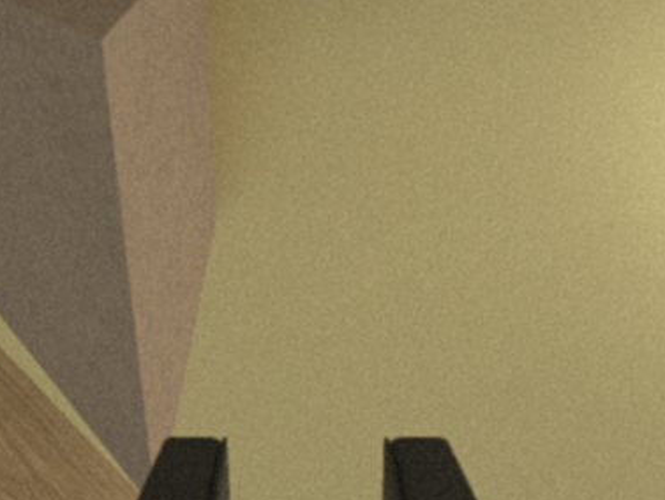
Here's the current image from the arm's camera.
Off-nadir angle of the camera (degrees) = 31
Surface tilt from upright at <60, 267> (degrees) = 41
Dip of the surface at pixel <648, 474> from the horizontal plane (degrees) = 0
